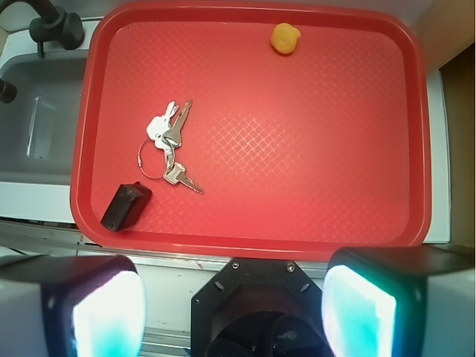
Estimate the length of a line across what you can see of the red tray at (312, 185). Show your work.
Actual size ≈ 42.8 cm
Opposite edges: (78, 121), (428, 138)
Size in pixels = √((428 − 78)² + (138 − 121)²) = 350 px
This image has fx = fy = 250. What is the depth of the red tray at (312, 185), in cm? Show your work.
Distance from the camera = focal length × actual size / size in pixels = 250 × 42.8 / 350 = 30.6 cm
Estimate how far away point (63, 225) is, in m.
0.305
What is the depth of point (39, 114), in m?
0.324
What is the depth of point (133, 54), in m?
0.315
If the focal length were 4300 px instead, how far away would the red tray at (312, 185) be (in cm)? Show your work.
Distance from the camera = focal length × actual size / size in pixels = 4300 × 42.8 / 350 = 525.8 cm
